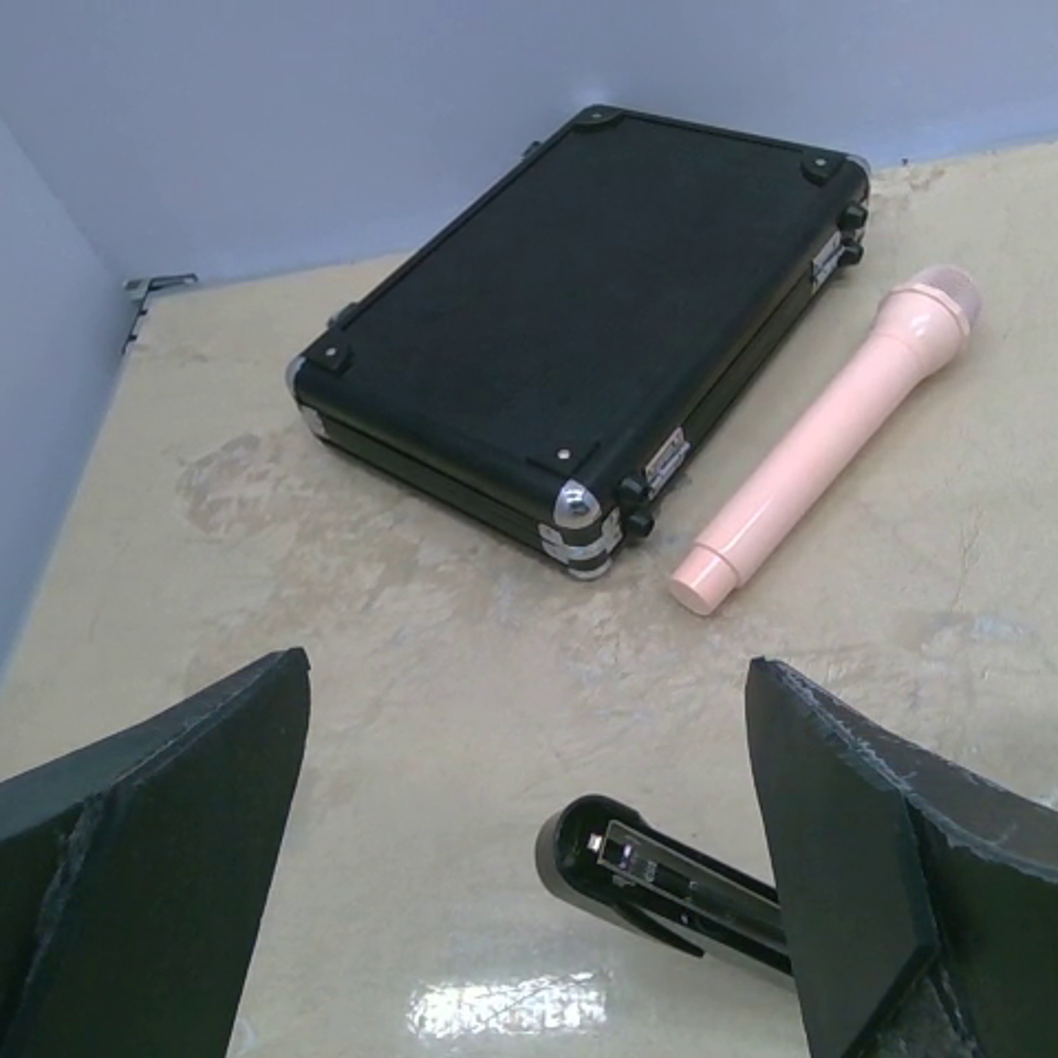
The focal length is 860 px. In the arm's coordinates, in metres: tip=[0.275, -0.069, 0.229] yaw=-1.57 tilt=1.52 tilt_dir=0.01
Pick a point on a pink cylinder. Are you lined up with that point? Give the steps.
Pink cylinder: at (836, 430)
Going straight down, the gripper lands at: (618, 882)
Offset right in the image: about 0.104 m
Offset up in the image: about 0.221 m
Image right, in the arm's axes = (cos(yaw), sin(yaw)) = (cos(-1.57), sin(-1.57)) = (0.001, -1.000)
Image up, in the arm's axes = (-sin(yaw), cos(yaw)) = (1.000, 0.001)
Move = offset right * image right + offset up * image up = 0.104 * (0.001, -1.000) + 0.221 * (1.000, 0.001) = (0.221, -0.104) m
Target = tip + move = (0.275, -0.069) + (0.221, -0.104) = (0.496, -0.173) m
Length of the move = sqrt(0.221^2 + (-0.104)^2) = 0.244 m
Lined up (within 0.02 m)? 0.244 >= 0.02, so no
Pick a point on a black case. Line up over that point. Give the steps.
Black case: at (583, 289)
Going straight down, the gripper lands at: (618, 882)
Offset right in the image: about -0.011 m
Offset up in the image: about 0.314 m
Image right, in the arm's axes = (cos(yaw), sin(yaw)) = (cos(-1.57), sin(-1.57)) = (0.001, -1.000)
Image up, in the arm's axes = (-sin(yaw), cos(yaw)) = (1.000, 0.001)
Move = offset right * image right + offset up * image up = -0.011 * (0.001, -1.000) + 0.314 * (1.000, 0.001) = (0.314, 0.011) m
Target = tip + move = (0.275, -0.069) + (0.314, 0.011) = (0.589, -0.058) m
Length of the move = sqrt(0.314^2 + 0.011^2) = 0.314 m
Lined up before the move (within 0.02 m)? 0.314 >= 0.02, so no
